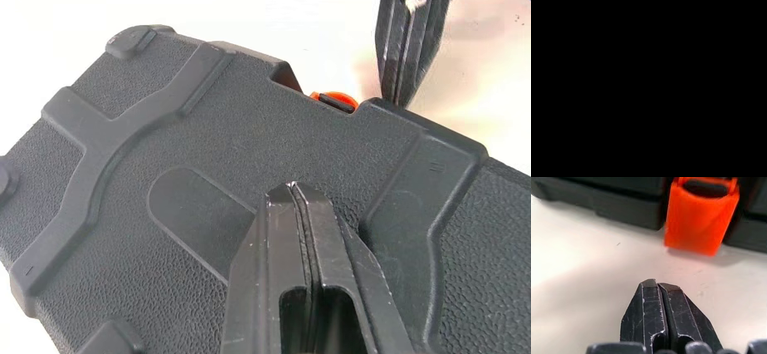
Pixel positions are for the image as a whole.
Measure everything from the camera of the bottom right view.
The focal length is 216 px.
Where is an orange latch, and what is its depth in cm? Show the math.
Position in the image: (701, 214)
Edges: (667, 207), (731, 218)
Span in the image = √((731 − 667)² + (218 − 207)²) = 65 px
Physical span ≈ 2.7 cm
Depth = focal length × physical span / span in the image = 216 × 2.7 / 65 = 9.0 cm
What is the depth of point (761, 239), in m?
0.099
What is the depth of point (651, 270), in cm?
11.3
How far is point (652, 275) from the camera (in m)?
0.112
